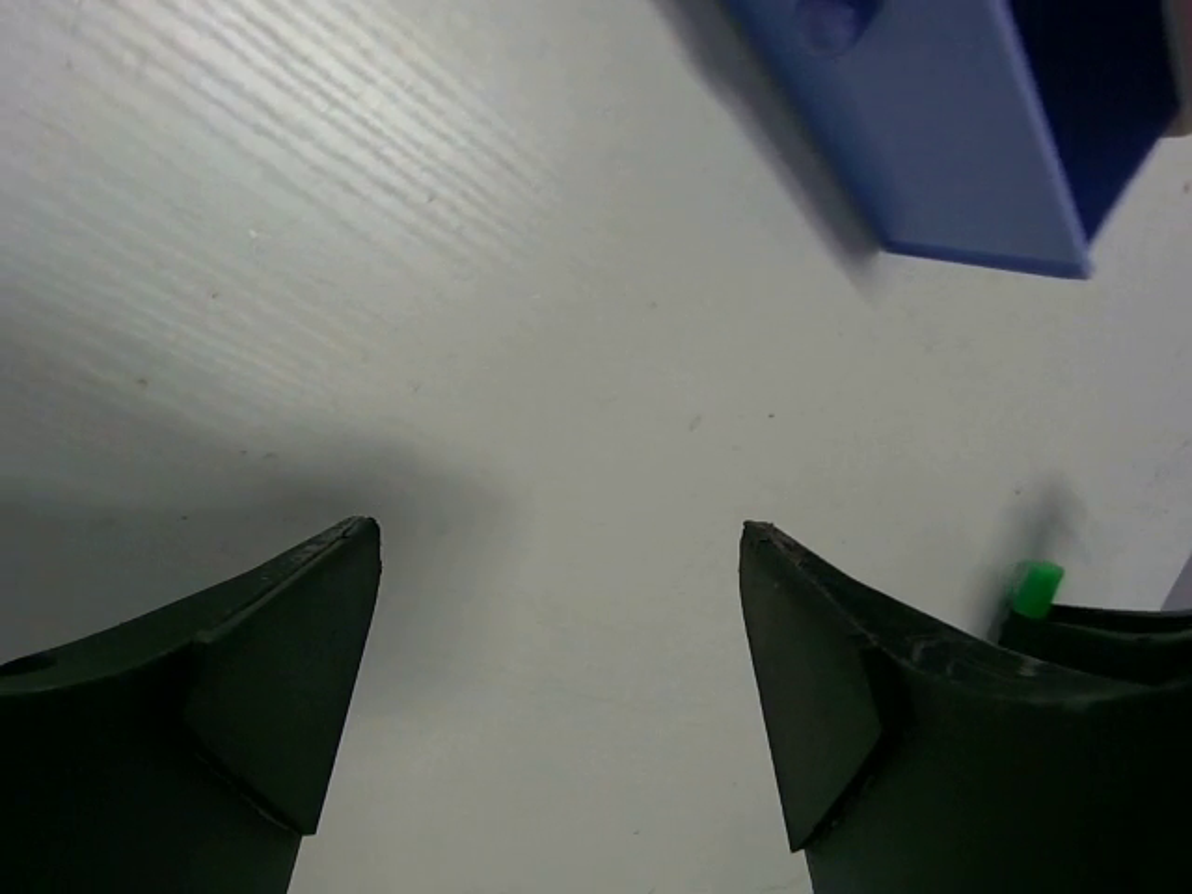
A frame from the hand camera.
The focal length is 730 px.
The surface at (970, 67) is 66 millimetres above the table.
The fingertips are 74 millimetres off the table.
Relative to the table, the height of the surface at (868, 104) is 29 millimetres.
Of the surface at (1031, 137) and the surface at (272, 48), the surface at (272, 48) is lower.
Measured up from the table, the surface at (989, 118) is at 66 millimetres.
